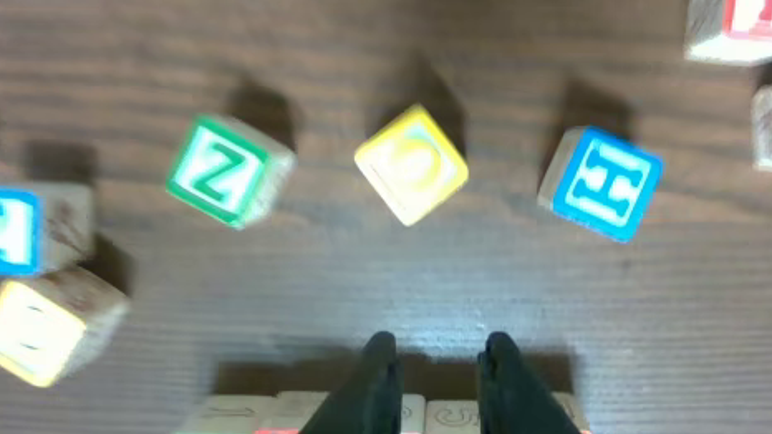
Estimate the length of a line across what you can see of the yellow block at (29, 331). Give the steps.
True span ≈ 3.0 cm
Opposite edges: (7, 370), (48, 300)
Apparent span = √((48 - 7)² + (370 - 300)²) = 81 px
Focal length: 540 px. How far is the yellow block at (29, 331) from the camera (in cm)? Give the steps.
Distance = focal length × true span / apparent span = 540 × 3.0 / 81 = 20.0 cm
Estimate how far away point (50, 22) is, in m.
0.215
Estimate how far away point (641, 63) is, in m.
0.212
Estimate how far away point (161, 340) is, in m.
0.221
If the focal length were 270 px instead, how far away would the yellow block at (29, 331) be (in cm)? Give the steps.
Distance = focal length × true span / apparent span = 270 × 3.0 / 81 = 10.0 cm
